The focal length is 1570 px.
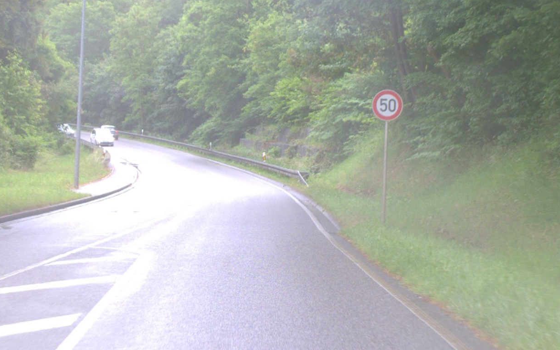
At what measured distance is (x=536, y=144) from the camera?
4336cm

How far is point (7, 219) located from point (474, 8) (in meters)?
17.7

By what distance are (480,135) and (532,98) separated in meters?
6.20

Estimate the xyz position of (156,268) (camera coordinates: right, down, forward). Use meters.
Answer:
(-1.59, 1.20, 20.23)

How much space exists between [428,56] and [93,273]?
3601cm

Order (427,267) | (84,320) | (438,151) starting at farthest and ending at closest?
1. (438,151)
2. (427,267)
3. (84,320)

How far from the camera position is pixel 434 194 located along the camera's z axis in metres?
46.5

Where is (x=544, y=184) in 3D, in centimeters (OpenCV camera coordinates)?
(599, 21, 3551)

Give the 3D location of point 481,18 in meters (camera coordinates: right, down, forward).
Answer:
(5.57, -4.29, 43.36)

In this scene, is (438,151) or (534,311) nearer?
(534,311)

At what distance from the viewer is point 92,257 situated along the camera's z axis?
22.0 metres

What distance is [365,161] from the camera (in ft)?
221

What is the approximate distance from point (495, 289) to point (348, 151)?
58327 millimetres

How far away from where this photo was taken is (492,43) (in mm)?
42383

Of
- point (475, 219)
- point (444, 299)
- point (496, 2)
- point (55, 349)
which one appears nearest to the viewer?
point (55, 349)

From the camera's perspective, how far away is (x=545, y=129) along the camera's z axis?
42.3 meters

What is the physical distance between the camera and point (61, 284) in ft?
56.7

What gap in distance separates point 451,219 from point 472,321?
2239cm

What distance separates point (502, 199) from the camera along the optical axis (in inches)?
1423

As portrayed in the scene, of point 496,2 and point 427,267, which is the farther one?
point 496,2

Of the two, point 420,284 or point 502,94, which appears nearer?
point 420,284

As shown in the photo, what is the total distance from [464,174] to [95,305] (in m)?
32.1

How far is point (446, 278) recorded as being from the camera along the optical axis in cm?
1759
